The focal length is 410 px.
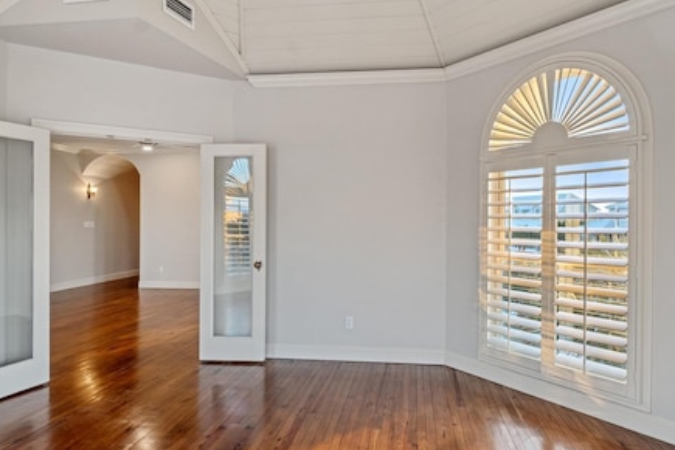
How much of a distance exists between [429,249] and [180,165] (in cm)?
672

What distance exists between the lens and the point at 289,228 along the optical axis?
4.36 metres

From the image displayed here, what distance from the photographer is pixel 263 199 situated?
4225 mm

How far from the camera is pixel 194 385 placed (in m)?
3.72

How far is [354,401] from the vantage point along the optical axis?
3275 mm

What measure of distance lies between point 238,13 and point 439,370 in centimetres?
379

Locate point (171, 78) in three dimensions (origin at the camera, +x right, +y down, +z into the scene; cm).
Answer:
(-162, -146, 424)

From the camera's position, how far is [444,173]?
3.95m

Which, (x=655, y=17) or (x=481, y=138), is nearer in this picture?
(x=655, y=17)

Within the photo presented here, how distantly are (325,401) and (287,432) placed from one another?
0.53 meters

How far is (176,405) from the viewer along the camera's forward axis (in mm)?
3322

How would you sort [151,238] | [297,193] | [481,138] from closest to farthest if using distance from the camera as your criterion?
[481,138], [297,193], [151,238]

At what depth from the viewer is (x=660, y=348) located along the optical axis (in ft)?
8.18

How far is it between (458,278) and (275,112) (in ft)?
8.35

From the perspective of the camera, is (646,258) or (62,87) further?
(62,87)

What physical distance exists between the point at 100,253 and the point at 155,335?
5.35 metres

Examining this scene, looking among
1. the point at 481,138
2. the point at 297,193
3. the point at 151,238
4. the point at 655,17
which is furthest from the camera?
the point at 151,238

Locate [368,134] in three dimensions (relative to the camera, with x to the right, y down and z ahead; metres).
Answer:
(0.34, -0.93, 4.16)

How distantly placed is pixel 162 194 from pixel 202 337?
5.64 metres

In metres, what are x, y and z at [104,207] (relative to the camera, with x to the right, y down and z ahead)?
(-5.25, -0.41, 9.91)

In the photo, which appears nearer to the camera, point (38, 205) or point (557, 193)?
point (557, 193)

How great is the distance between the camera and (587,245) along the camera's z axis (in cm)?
281

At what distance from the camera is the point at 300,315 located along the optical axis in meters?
4.36
